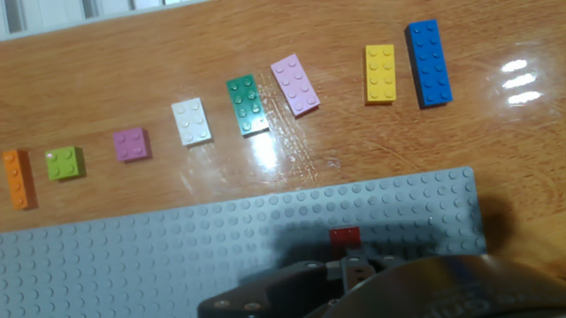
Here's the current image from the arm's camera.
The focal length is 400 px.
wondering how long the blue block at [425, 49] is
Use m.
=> 0.049
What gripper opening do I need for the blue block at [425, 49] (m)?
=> 0.018
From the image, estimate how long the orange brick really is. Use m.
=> 0.032
